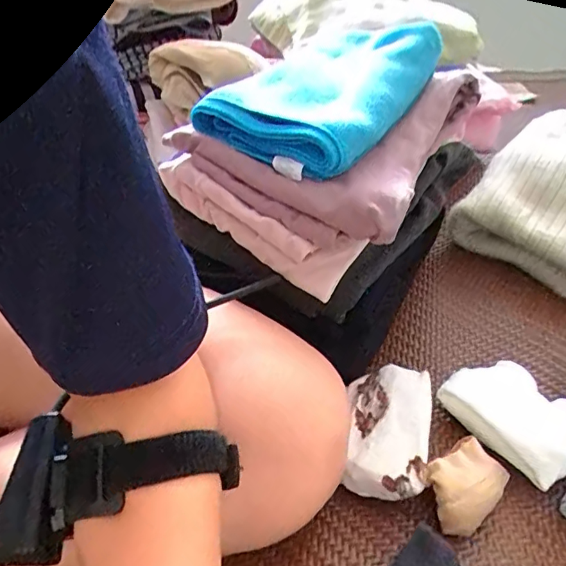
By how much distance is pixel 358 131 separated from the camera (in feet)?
1.102

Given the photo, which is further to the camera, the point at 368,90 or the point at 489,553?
the point at 368,90

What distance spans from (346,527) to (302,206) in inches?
8.54

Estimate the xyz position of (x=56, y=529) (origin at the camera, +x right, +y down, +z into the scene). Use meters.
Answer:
(-0.110, 0.119, 0.245)

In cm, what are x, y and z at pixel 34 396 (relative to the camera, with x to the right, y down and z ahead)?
(-19.4, 8.9, 39.5)

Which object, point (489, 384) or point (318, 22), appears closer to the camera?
point (489, 384)

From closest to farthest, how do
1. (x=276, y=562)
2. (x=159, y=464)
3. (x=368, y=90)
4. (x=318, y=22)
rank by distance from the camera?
(x=159, y=464)
(x=276, y=562)
(x=368, y=90)
(x=318, y=22)

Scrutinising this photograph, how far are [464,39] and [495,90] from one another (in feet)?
0.272

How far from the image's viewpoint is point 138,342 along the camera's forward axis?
0.235 m

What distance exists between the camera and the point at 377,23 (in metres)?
0.547

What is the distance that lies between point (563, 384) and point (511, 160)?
25.6 centimetres

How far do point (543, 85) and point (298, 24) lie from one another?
0.532m

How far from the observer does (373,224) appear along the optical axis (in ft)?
1.033

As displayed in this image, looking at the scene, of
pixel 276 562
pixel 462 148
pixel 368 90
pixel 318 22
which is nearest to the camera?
pixel 276 562

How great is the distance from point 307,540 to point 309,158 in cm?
25.1

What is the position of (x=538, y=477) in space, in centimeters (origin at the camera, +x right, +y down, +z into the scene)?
(17.7, 13.4, 34.9)

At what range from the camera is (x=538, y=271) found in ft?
1.643

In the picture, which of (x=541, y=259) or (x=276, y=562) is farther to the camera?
(x=541, y=259)

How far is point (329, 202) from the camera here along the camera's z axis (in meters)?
0.334

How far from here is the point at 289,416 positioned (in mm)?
284

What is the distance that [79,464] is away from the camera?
231mm

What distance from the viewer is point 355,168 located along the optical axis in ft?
1.129

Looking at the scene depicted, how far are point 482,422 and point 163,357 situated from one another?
248 millimetres
